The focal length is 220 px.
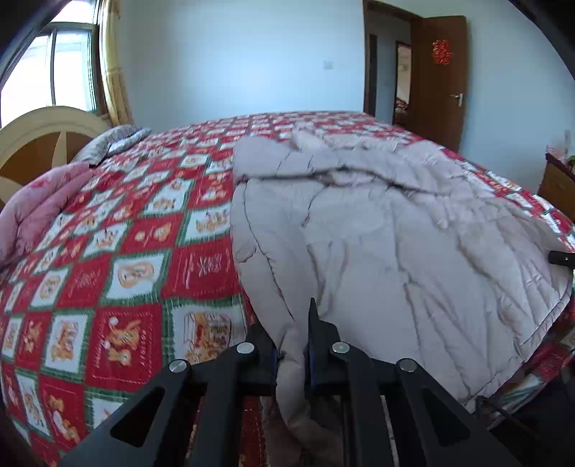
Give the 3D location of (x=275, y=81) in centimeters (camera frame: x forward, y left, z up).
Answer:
(180.1, 15.2, 170.5)

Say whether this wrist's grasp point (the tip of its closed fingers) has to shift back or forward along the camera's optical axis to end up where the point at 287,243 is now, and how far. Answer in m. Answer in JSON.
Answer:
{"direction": "forward", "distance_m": 0.037}

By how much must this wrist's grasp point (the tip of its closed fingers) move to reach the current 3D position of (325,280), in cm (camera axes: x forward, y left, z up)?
(3.8, -2.8, 0.9)

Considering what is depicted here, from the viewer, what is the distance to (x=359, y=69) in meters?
1.766

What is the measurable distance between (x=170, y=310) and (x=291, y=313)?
0.143 m

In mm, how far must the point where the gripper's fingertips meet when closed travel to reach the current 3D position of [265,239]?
55

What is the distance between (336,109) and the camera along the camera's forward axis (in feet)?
6.800

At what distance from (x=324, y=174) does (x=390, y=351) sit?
0.838ft

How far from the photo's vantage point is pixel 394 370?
6.6 centimetres

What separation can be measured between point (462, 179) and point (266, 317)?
47.0 centimetres

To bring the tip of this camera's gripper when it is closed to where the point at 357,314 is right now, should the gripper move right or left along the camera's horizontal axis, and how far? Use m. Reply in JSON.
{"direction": "right", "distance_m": 0.047}

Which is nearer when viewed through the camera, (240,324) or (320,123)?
(240,324)

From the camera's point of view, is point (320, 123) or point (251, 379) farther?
point (320, 123)

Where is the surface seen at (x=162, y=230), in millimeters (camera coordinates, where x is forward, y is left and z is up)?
(285, 186, 25)

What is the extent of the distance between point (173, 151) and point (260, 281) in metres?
0.721

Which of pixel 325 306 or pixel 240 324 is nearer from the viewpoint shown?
pixel 325 306

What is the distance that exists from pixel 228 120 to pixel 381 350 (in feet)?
4.612

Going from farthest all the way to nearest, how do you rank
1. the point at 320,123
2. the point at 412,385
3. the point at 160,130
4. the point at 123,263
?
the point at 160,130, the point at 320,123, the point at 123,263, the point at 412,385

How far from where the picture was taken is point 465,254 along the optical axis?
0.629ft

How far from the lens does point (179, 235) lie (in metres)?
0.276

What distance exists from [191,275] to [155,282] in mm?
45

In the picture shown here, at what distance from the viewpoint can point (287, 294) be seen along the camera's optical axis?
0.120 metres

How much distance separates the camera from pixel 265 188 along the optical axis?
0.928 ft

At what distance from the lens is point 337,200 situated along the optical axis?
265 millimetres

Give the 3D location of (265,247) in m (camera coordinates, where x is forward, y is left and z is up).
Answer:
(0.156, 0.017, 0.000)

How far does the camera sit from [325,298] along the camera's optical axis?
0.156m

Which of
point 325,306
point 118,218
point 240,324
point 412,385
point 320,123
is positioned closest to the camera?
point 412,385
